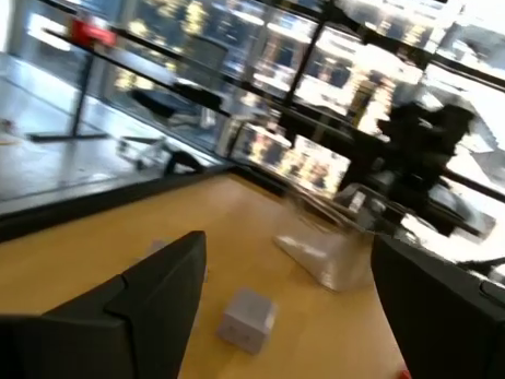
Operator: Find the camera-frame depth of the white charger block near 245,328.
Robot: Approx. 13.2 inches.
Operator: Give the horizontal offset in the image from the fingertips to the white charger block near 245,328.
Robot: 0.8 inches to the left.
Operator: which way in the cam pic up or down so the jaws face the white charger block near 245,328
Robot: Down.
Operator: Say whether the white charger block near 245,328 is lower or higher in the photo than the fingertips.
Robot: Lower.
